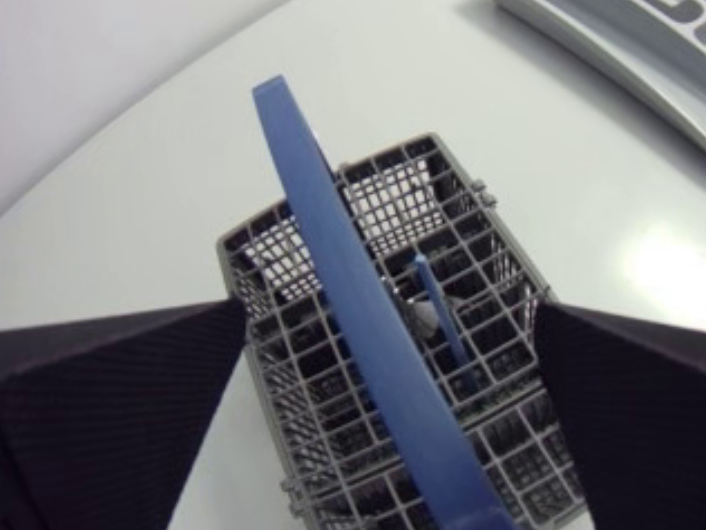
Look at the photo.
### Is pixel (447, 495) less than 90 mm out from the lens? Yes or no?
no

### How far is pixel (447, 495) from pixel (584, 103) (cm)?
About 40.8 cm.

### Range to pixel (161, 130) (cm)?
About 57.5 cm from the camera.

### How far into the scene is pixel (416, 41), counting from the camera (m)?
Maybe 0.520 m.

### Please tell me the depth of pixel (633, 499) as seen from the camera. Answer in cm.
It's about 6.2 cm away.

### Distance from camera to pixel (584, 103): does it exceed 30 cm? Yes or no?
yes

